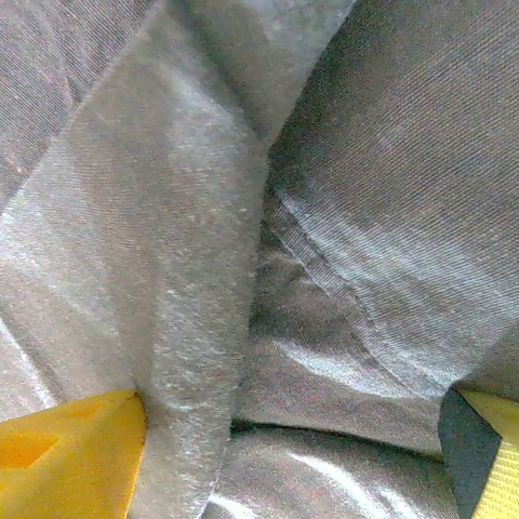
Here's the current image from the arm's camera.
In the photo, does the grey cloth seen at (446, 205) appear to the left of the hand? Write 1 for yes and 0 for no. 0
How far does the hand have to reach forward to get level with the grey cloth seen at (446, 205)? 10 mm
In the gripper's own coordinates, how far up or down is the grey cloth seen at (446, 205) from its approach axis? up by 44 mm
